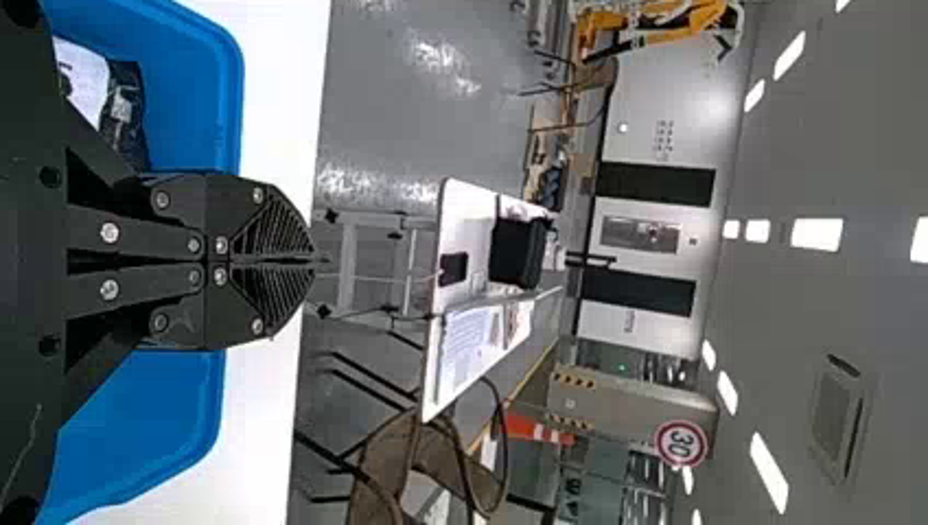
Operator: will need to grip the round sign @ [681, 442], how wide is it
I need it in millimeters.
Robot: 468 mm
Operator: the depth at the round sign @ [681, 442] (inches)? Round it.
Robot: 184 in
